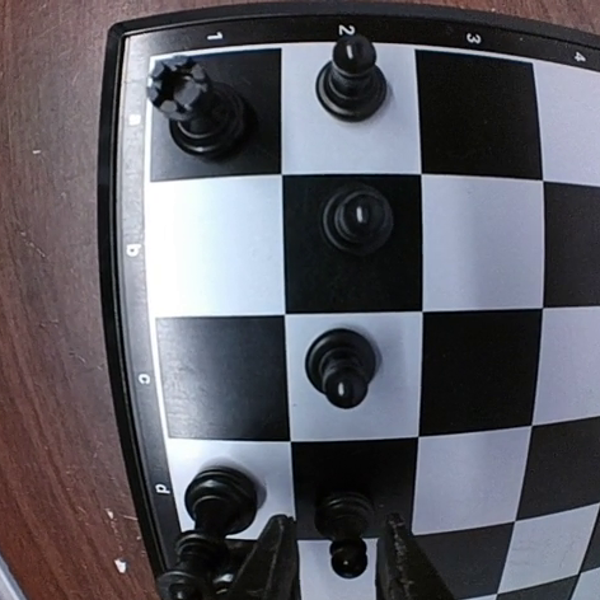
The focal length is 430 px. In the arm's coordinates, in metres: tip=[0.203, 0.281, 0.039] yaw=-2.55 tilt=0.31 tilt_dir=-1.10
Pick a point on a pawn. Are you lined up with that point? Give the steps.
Pawn: at (351, 85)
Spot straight below the gripper: (337, 533)
Gap right in the picture ~ 0.005 m
Gap up in the picture ~ 0.099 m
Picture right, in the arm's axes = (cos(yaw), sin(yaw)) = (cos(-2.55), sin(-2.55)) = (-0.830, -0.558)
Picture up, in the arm's axes = (-sin(yaw), cos(yaw)) = (0.558, -0.830)
Move = gap right * picture right + gap up * picture up = 0.005 * (-0.830, -0.558) + 0.099 * (0.558, -0.830) = (0.051, -0.085) m
New position = tip + move = (0.203, 0.281) + (0.051, -0.085) = (0.254, 0.196) m
Distance to move = sqrt(0.051**2 + (-0.085)**2) = 0.099 m
Lined up (within 0.02 m)? 0.099 >= 0.02, so no
